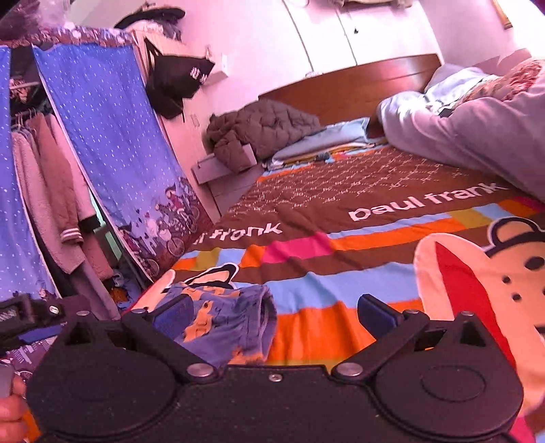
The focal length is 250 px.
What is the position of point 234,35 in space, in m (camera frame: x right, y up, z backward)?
(-0.350, 1.666, -1.623)

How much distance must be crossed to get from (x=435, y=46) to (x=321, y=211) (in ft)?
6.321

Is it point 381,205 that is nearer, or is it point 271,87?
point 381,205

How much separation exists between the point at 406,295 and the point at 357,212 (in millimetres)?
331

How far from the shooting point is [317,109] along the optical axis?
169.2 cm

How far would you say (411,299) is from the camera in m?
0.294

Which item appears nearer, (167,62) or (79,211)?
(79,211)

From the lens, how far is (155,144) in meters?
1.161

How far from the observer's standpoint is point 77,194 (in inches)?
27.72

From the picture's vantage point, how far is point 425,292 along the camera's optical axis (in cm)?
29.4

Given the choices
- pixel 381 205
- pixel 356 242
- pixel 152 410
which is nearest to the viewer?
pixel 152 410

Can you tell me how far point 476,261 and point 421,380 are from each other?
36.1 centimetres

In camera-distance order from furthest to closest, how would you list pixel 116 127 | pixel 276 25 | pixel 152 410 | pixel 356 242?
1. pixel 276 25
2. pixel 116 127
3. pixel 356 242
4. pixel 152 410

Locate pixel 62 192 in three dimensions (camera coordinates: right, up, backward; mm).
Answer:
(-738, 148, -637)

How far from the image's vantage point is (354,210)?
614mm

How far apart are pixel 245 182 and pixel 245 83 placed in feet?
3.031

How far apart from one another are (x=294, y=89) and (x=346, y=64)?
464 mm

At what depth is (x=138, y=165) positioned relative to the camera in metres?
1.047

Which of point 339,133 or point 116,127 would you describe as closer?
point 116,127

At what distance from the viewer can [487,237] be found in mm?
323

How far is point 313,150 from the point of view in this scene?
1.482m

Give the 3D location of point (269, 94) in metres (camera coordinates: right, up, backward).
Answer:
(-0.050, 1.081, -1.749)

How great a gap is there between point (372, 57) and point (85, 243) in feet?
7.106
